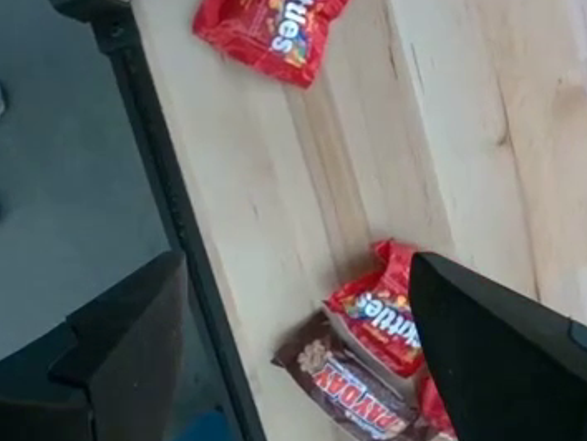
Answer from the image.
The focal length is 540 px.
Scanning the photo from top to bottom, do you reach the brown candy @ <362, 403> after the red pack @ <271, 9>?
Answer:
yes
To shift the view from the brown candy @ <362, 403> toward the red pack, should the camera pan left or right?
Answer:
left
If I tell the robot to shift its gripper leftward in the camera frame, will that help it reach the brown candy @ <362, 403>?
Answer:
no
